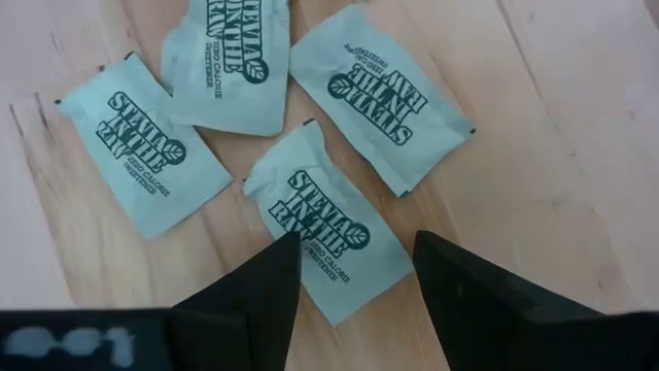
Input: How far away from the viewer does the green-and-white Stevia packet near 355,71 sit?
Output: It's roughly 0.110 meters from the lens.
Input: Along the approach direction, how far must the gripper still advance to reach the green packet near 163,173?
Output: About 0.013 meters.
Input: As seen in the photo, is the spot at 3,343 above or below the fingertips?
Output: In the photo, the spot at 3,343 is below the fingertips.
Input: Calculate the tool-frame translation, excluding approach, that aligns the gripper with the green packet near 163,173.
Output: The alignment correction needed for the green packet near 163,173 in gripper coordinates is 0.068 meters to the left and 0.021 meters up.
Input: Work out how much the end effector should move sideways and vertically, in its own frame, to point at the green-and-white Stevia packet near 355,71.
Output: Shift 0.002 meters to the left and 0.054 meters up.
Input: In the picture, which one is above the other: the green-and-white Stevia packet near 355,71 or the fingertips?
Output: The green-and-white Stevia packet near 355,71 appears above the fingertips in the picture.
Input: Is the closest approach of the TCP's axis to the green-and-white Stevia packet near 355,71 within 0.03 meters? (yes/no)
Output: no
